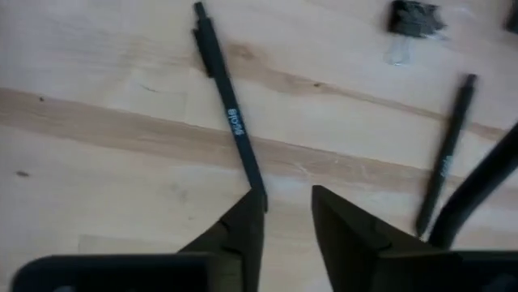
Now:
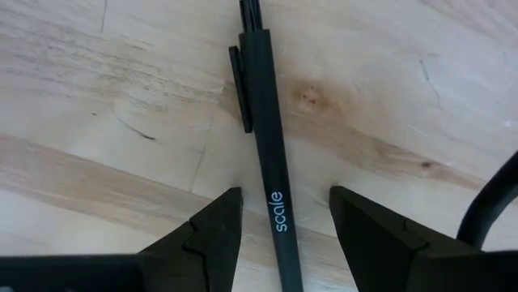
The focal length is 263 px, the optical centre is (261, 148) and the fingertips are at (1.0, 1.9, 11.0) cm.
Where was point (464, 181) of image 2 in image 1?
[342, 93]
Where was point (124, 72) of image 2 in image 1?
[134, 52]
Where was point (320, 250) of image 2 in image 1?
[267, 150]
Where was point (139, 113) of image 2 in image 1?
[146, 76]
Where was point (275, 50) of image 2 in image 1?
[217, 28]
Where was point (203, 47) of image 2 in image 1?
[177, 31]
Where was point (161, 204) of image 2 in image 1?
[166, 134]
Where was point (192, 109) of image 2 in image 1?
[175, 69]
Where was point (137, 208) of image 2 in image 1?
[151, 139]
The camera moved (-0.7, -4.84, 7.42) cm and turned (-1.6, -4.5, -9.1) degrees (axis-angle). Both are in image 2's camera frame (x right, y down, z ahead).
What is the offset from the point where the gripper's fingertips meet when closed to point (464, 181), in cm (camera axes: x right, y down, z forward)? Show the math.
In image 1: (342, 93)
Lens distortion: small
Corrected for the turn = (342, 93) rotated by (1.6, 4.5, 9.1) degrees = (374, 99)
Shift in x = 374 - 464 = -90 px
Pixels from centre = 374 - 261 = 113 px
Depth = (focal length * move right - pixels from centre * move ahead) / shift = (263 * (-0.7) - 113 * 7.42) / (-90) = (-184.1 - 838.46) / (-90) = -1022.56 / (-90) = 11.4 cm
Right of the camera = (x - centre x) * depth / focal length = (464 - 261) * 11.4 / 263 = 8.8 cm
Down from the camera = (y - centre y) * depth / focal length = (181 - 148) * 11.4 / 263 = 1.4 cm
Offset = (right, down, depth) - fingertips = (8.8, 1.4, 11.4) - (1.0, 1.9, 11.0) = (7.8, -0.5, 0.4) cm
Would closing now pinch that exact spot? no
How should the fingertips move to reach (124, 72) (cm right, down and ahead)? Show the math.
In image 1: (134, 52)
Lens distortion: small
Corrected for the turn = (134, 52) rotated by (1.6, 4.5, 9.1) degrees = (174, 30)
Shift in x = 174 - 124 = 50 px
Pixels from centre = 174 - 261 = -87 px
Depth = (focal length * move right - pixels from centre * move ahead) / shift = (263 * (-0.7) - (-87) * 7.42) / 50 = (-184.1 - (-645.54)) / 50 = 461.44 / 50 = 9.2 cm
Right of the camera = (x - centre x) * depth / focal length = (124 - 261) * 9.2 / 263 = -4.8 cm
Down from the camera = (y - centre y) * depth / focal length = (72 - 148) * 9.2 / 263 = -2.7 cm
Offset = (right, down, depth) - fingertips = (-4.8, -2.7, 9.2) - (1.0, 1.9, 11.0) = (-5.8, -4.6, -1.8) cm
Would closing now pinch that exact spot? no
